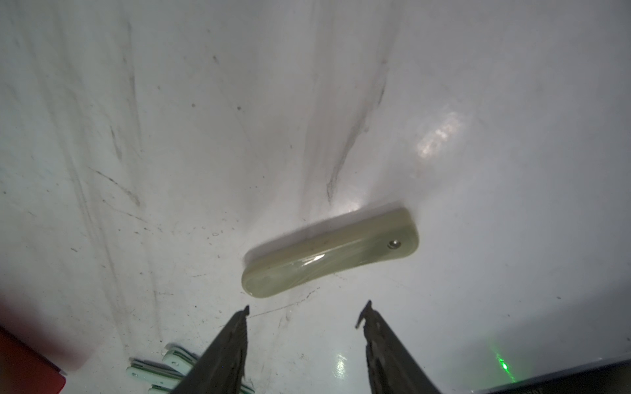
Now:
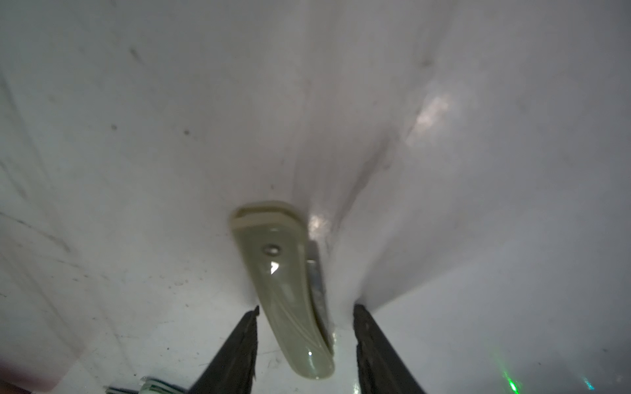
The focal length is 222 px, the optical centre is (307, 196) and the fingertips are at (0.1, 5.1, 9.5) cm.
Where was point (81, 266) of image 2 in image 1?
[143, 219]
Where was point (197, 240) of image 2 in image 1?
[235, 192]
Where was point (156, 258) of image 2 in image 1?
[203, 209]
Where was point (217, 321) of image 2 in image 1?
[240, 273]
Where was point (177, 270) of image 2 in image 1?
[216, 220]
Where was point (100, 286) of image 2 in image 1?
[154, 239]
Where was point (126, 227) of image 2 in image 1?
[185, 182]
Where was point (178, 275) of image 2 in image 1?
[216, 225]
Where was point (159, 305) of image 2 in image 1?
[196, 256]
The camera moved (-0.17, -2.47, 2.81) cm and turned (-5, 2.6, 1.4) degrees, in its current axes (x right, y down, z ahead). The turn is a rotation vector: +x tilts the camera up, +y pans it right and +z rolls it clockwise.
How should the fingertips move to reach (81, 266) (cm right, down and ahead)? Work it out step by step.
Match in image 1: (143, 219)
Lens distortion: small
With the camera's turn undone = (143, 219) rotated by (5, -2.6, -1.4) degrees = (128, 204)
Parallax in y = 204 - 266 = -62 px
Pixels from centre = 204 - 196 = 8 px
Depth = (focal length · move down - pixels from centre · move ahead) / parallax = (222 · (-2.47) - 8 · 2.81) / (-62) = (-548.34 - 22.48) / (-62) = -570.82 / (-62) = 9.2 cm
Right of the camera ≈ -9.4 cm
Down from the camera ≈ 2.7 cm
Offset = (right, down, depth) - fingertips = (-9.4, 2.7, 9.2) - (0.1, 5.1, 9.5) = (-9.5, -2.4, -0.3) cm
Between the fingers? no
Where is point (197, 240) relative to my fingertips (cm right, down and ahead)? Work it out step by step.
Match in image 1: (235, 192)
Lens distortion: small
With the camera's turn undone = (235, 192) rotated by (5, -2.6, -1.4) degrees = (223, 174)
Parallax in y = 174 - 240 = -66 px
Pixels from centre = 174 - 196 = -22 px
Depth = (focal length · move down - pixels from centre · move ahead) / parallax = (222 · (-2.47) - (-22) · 2.81) / (-66) = (-548.34 - (-61.82)) / (-66) = -486.52 / (-66) = 7.4 cm
Right of the camera = (x - centre x) · depth / focal length = (197 - 307) · 7.4 / 222 = -3.7 cm
Down from the camera = (y - centre y) · depth / focal length = (240 - 196) · 7.4 / 222 = 1.5 cm
Offset = (right, down, depth) - fingertips = (-3.7, 1.5, 7.4) - (0.1, 5.1, 9.5) = (-3.8, -3.6, -2.1) cm
Between the fingers? no
